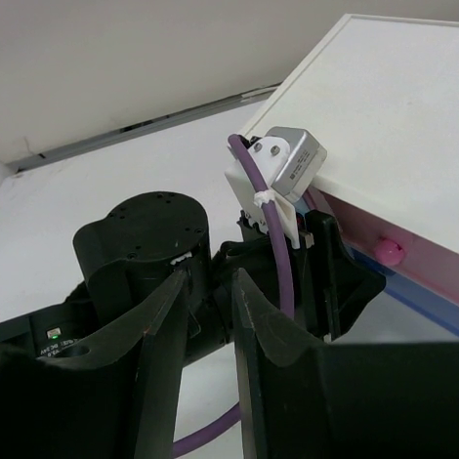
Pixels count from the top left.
hmm, the pink knob at (390, 253)... left of my hand or right? Tell me briefly.

Right, judging by the image.

Moving forward 5 cm along where it's aimed, does the hand stay short of the pink knob at (390, 253)? (Y/N)

Y.

